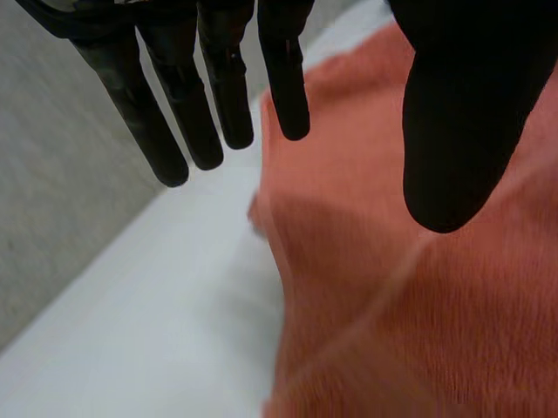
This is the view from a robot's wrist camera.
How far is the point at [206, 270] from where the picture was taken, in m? About 0.313 m
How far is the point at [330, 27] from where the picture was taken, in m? About 0.797 m
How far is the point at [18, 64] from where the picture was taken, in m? About 0.479 m
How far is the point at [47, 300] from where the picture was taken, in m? About 0.519 m
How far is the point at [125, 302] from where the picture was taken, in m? About 0.363 m
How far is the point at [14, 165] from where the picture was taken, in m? About 0.483 m
